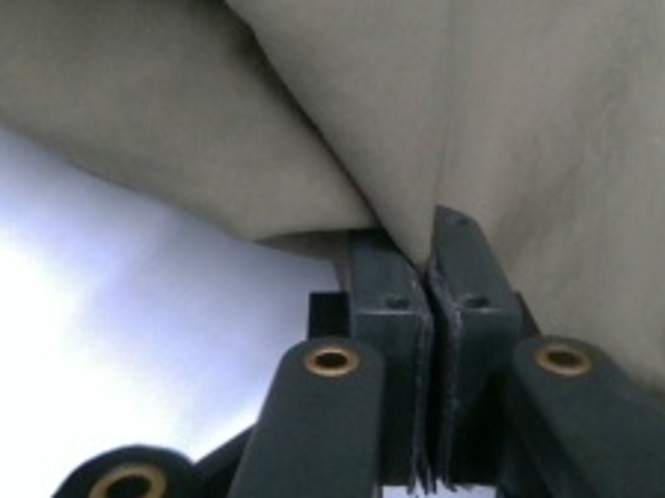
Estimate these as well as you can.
Q1. What's the camera depth reading for the spot at pixel (173,265) (centimetres)? Answer in JSON.
A1. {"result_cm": 13.6}

Q2. What's the camera depth reading for the spot at pixel (363,19) (centimetres)? Answer in JSON.
A2. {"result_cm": 9.3}

Q3. What's the camera depth reading for the spot at pixel (283,72) (centimetres)? Answer in JSON.
A3. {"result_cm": 9.2}

Q4. What's the camera depth reading for the spot at pixel (313,155) (centimetres)? Answer in JSON.
A4. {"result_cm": 9.6}

Q5. What's the camera depth reading for the spot at pixel (506,413) (centimetres)? Answer in JSON.
A5. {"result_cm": 7.7}

Q6. What's the camera depth reading for the spot at pixel (295,152) (centimetres)? Answer in JSON.
A6. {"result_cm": 9.6}

